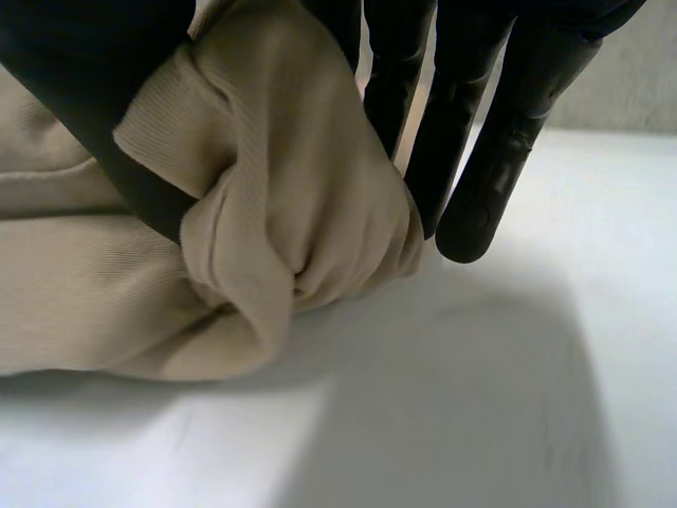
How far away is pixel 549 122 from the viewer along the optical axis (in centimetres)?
55.7

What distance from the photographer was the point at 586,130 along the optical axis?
0.55 metres

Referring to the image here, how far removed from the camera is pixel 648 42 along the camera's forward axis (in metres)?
0.49

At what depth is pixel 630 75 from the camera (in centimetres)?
50.7

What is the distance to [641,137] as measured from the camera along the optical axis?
0.51m

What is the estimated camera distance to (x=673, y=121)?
50.9cm
